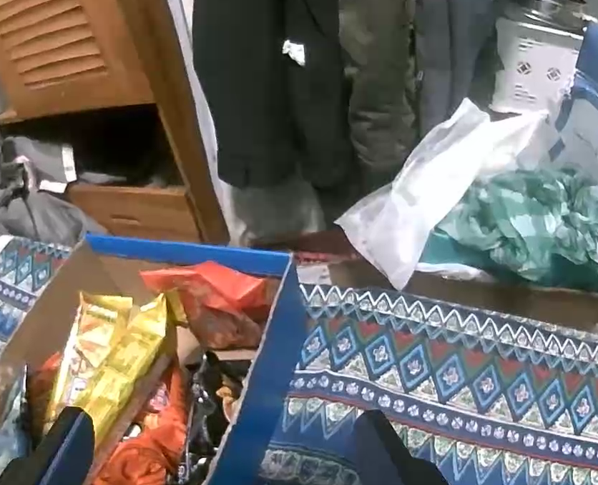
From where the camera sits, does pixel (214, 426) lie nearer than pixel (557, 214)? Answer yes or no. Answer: yes
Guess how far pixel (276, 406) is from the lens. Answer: 0.356 m
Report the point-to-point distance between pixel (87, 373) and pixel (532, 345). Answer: 0.392 m
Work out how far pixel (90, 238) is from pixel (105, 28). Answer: 0.429 m
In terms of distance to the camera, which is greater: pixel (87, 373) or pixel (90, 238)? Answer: pixel (90, 238)
